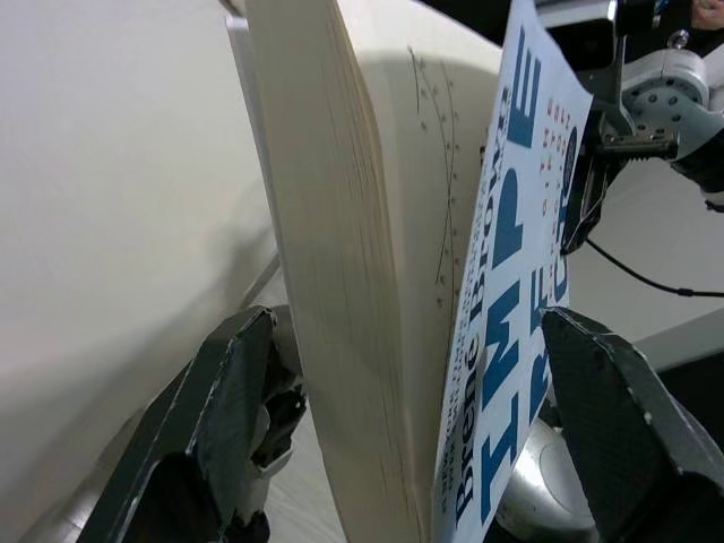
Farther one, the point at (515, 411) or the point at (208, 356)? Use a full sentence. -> Of the two, the point at (515, 411) and the point at (208, 356), the farther is the point at (515, 411).
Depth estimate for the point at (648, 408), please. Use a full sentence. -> The picture puts the point at (648, 408) at a depth of 2.7 inches.
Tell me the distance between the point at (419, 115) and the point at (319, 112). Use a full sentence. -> The direct distance between the point at (419, 115) and the point at (319, 112) works out to 1.1 inches.
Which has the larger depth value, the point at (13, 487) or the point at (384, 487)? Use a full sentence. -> Comparing the point at (384, 487) and the point at (13, 487), the more distant object is the point at (13, 487).
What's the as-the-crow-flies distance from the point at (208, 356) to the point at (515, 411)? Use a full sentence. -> The distance separating the point at (208, 356) and the point at (515, 411) is roughly 4.4 inches.
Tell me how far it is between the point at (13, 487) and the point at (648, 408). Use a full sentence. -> The distance of the point at (13, 487) from the point at (648, 408) is about 10.6 inches.
